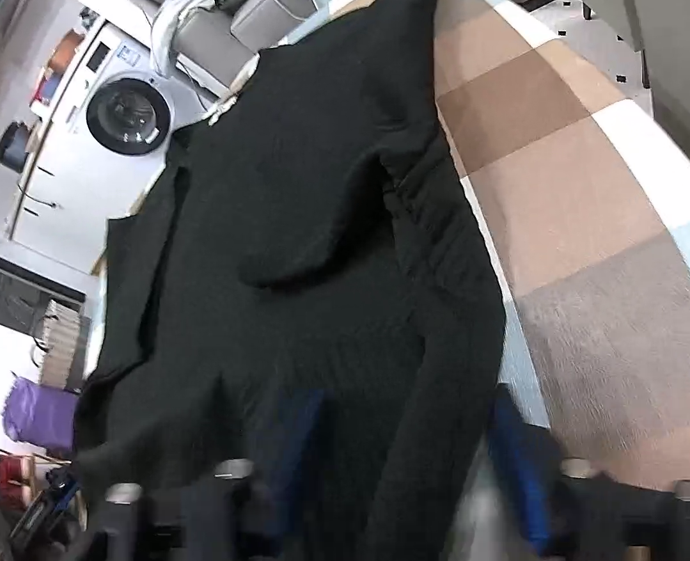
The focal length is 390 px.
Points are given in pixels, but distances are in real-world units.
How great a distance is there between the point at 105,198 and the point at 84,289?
3.395ft

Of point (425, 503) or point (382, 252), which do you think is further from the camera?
point (382, 252)

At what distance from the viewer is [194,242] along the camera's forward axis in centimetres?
33.2

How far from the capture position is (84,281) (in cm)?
292.6

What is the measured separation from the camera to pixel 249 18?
4.749 ft

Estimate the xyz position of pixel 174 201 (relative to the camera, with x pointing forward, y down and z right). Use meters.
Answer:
(0.431, -0.094, -0.206)

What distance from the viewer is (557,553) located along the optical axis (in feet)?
0.189

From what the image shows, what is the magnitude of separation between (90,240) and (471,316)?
329.0cm

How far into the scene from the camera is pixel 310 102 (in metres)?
0.287

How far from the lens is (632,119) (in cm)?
13.3

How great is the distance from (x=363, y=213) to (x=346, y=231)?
0.012 metres

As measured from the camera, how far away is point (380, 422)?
147 millimetres

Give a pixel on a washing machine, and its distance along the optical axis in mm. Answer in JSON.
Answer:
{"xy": [130, 112], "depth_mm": 1923}

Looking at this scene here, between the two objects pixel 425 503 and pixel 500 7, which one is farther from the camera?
pixel 500 7

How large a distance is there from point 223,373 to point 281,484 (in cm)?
15.5

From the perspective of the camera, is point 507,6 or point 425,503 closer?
point 425,503

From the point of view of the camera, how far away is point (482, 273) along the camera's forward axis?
0.146 meters

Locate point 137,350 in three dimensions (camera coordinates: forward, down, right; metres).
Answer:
(0.343, 0.066, -0.207)
